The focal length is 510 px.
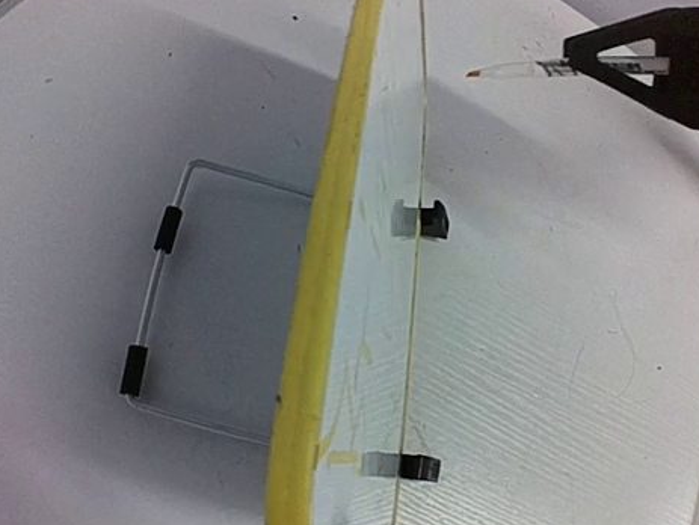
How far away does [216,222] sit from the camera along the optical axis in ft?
1.009

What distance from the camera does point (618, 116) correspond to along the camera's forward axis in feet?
1.544

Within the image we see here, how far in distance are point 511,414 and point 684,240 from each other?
0.910ft

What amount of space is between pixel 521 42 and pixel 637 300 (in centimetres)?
28.3

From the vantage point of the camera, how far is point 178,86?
34.4 centimetres

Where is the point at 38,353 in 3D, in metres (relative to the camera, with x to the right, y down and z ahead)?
(-0.173, 0.048, 0.247)

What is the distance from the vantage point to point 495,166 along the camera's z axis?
0.386 meters

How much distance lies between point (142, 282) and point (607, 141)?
42.4 centimetres

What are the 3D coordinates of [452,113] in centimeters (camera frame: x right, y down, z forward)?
(8.2, -12.1, 39.8)

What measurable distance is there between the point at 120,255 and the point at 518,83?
1.211 feet

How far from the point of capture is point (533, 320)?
336mm

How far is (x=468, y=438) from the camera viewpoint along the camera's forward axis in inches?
11.39

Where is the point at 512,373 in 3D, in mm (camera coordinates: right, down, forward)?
(105, 71, 315)

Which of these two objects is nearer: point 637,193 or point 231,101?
point 231,101

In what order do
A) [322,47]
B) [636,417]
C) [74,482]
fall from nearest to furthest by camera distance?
[74,482], [636,417], [322,47]

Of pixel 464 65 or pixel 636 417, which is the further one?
pixel 464 65

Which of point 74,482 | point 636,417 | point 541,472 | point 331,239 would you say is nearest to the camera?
point 331,239

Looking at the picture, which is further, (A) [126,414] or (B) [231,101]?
(B) [231,101]

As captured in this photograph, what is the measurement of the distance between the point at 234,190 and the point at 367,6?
23.0cm

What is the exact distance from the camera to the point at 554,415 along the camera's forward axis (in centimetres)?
31.0

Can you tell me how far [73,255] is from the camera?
0.902ft

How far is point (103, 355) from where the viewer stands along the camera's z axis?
25.7cm

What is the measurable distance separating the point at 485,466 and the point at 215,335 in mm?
177
